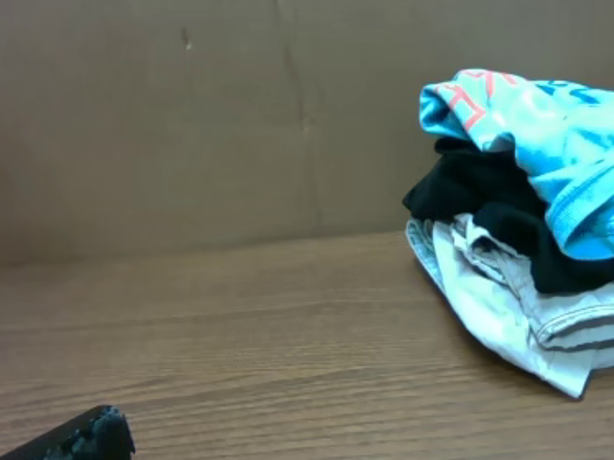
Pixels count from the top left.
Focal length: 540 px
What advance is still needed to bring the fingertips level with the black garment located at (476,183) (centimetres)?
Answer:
Something like 34.4 centimetres.
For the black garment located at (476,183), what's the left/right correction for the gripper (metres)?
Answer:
0.077 metres right to line up with the black garment located at (476,183).
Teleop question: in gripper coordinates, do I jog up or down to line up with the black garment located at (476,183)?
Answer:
In the gripper's frame, the vertical direction toward the black garment located at (476,183) is down.
